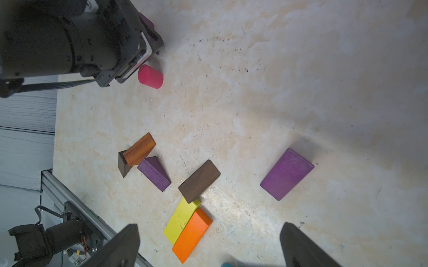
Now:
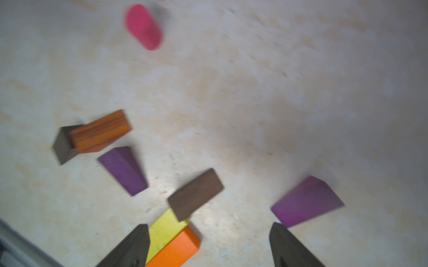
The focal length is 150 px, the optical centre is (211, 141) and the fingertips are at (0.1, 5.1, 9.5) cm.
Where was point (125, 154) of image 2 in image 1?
[154, 161]
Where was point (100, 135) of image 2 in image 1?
[138, 152]
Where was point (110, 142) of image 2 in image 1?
[144, 156]
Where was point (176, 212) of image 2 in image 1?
[185, 196]
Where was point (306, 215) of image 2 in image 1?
[287, 183]
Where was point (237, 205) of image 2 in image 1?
[233, 186]
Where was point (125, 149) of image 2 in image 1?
[154, 159]
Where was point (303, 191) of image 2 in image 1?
[284, 163]
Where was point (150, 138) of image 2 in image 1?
[167, 147]
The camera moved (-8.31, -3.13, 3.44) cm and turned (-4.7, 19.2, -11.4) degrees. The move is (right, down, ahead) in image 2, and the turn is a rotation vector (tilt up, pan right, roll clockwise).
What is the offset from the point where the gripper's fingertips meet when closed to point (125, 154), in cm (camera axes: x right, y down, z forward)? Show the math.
Match in image 1: (154, 161)
Lens distortion: small
With the camera's turn undone = (154, 161) rotated by (4.7, -19.2, 11.4) degrees = (83, 132)
Disparity in x = 83 − 125 = -42 px
Pixels from centre = 83 − 211 = -128 px
Depth = (focal length × move right − pixels from centre × move ahead) / disparity = (150 × (-8.31) − (-128) × 3.44) / (-42) = (-1246.5 − (-440.32)) / (-42) = -806.18 / (-42) = 19.2 cm
Right of the camera = (x − centre x) × depth / focal length = (125 − 211) × 19.2 / 150 = -11.0 cm
Down from the camera = (y − centre y) × depth / focal length = (154 − 141) × 19.2 / 150 = 1.7 cm
From the fingertips = (right, down, depth) − fingertips = (-11.0, 1.7, 19.2) − (0.1, 5.1, 9.5) = (-11.1, -3.4, 9.7) cm
Would the fingertips close on that exact spot? no
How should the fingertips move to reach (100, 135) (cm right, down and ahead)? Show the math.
Match in image 1: (138, 152)
Lens distortion: small
With the camera's turn undone = (138, 152) rotated by (4.7, -19.2, 11.4) degrees = (61, 116)
Disparity in x = 61 − 100 = -39 px
Pixels from centre = 61 − 211 = -150 px
Depth = (focal length × move right − pixels from centre × move ahead) / disparity = (150 × (-8.31) − (-150) × 3.44) / (-39) = (-1246.5 − (-516)) / (-39) = -730.5 / (-39) = 18.7 cm
Right of the camera = (x − centre x) × depth / focal length = (100 − 211) × 18.7 / 150 = -13.8 cm
Down from the camera = (y − centre y) × depth / focal length = (135 − 141) × 18.7 / 150 = -0.7 cm
From the fingertips = (right, down, depth) − fingertips = (-13.8, -0.7, 18.7) − (0.1, 5.1, 9.5) = (-13.9, -5.8, 9.2) cm
Would the fingertips close on that exact spot? no
